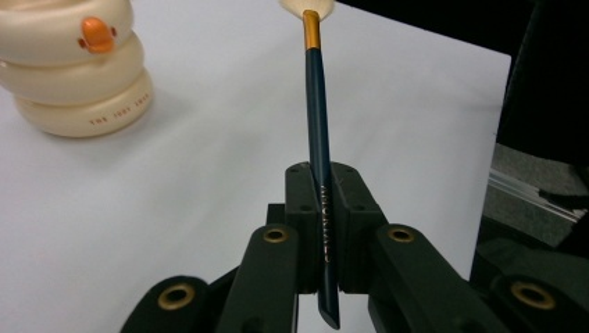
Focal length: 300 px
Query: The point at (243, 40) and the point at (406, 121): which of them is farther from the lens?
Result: point at (243, 40)
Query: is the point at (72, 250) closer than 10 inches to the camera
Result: yep
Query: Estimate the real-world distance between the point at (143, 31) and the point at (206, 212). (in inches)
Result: 11.4
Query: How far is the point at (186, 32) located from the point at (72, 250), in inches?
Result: 11.9
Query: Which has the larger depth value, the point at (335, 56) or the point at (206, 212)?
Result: point at (335, 56)
